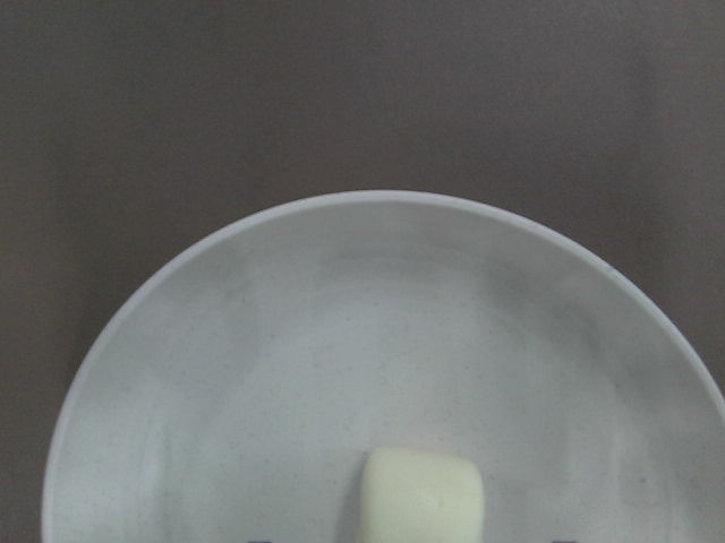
> The bun at pixel column 420, row 497 is less than 10 cm from camera, true? Answer yes or no.
no
> Estimate depth: the plate at pixel column 282, row 341.
17.0 cm
> From where this photo was taken, how far away is point column 509, row 371?
16.4 cm
